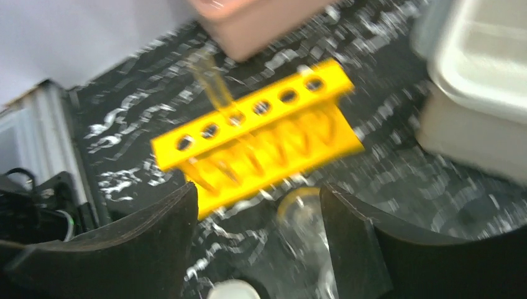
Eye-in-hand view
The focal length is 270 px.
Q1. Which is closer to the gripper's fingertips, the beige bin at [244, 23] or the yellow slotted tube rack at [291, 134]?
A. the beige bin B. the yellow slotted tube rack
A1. B.

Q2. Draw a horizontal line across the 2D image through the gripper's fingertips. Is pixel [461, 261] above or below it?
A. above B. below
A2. B.

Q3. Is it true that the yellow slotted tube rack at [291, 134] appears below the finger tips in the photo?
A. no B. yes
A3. A.

